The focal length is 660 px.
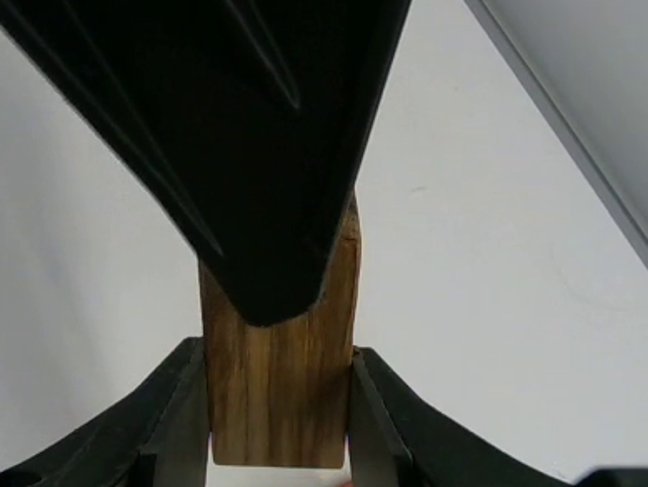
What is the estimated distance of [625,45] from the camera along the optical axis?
63.6cm

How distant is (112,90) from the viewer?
84 mm

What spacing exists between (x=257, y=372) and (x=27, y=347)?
10.92 inches

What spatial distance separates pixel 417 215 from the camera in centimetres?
51.3

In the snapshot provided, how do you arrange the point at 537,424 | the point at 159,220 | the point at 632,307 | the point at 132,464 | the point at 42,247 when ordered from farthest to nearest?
the point at 632,307 → the point at 537,424 → the point at 159,220 → the point at 42,247 → the point at 132,464

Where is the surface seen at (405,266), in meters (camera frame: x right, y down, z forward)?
(0.059, 0.017, 0.485)

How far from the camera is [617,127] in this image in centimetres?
65.9

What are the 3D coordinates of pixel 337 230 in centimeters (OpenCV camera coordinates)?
(0.2, -0.2, 10.3)

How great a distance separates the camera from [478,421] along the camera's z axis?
1.456ft

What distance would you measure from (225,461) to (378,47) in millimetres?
93

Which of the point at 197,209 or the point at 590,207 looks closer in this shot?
the point at 197,209

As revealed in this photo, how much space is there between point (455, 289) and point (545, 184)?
0.522 feet

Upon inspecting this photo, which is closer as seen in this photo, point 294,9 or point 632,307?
point 294,9

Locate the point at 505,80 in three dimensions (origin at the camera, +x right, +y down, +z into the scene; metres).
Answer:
(0.171, -0.153, 0.637)

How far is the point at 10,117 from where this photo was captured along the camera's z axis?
0.424m

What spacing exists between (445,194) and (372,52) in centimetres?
45.6

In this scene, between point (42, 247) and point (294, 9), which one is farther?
point (42, 247)

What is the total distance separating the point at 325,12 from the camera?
0.277ft

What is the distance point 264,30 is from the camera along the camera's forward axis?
0.277 feet

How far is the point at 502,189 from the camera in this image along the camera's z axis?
56.2 cm

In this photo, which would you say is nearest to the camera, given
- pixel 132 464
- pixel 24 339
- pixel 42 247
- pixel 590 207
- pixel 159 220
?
pixel 132 464

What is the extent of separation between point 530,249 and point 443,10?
26.2 cm

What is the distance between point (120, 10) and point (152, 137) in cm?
1.7
